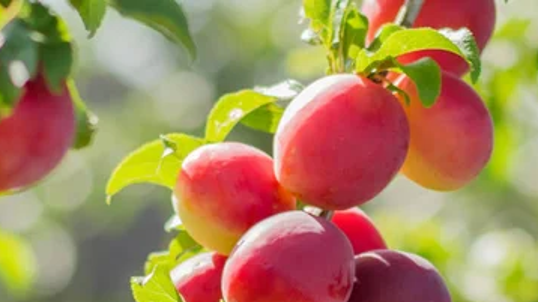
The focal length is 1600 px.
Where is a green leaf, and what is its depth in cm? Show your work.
Position in the image: (415, 44)
Opposite edges: (358, 56), (475, 44)
Apparent size = sqrt((475 - 358)^2 + (56 - 44)^2) = 118 px
Actual size: about 3.7 cm
Distance = focal length * actual size / apparent size = 1600 * 3.7 / 118 = 50.2 cm
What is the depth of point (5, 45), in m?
0.518
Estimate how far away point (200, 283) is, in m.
0.531
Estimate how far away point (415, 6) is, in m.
0.562
